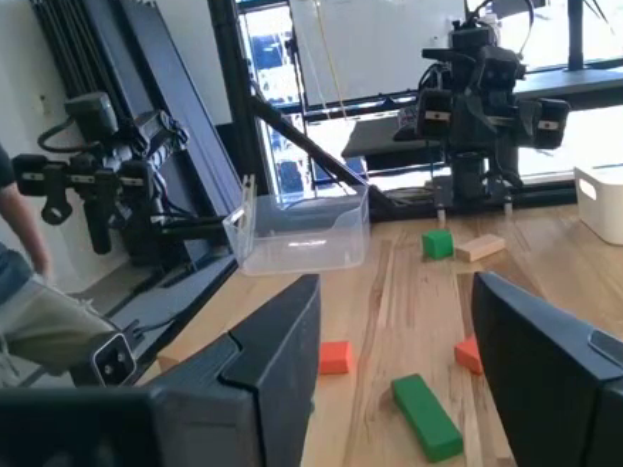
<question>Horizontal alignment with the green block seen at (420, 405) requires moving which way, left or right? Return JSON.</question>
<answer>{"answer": "right"}</answer>
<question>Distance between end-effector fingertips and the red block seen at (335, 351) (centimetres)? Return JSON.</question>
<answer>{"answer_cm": 33}</answer>
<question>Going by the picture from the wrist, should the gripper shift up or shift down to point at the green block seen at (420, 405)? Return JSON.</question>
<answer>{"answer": "down"}</answer>
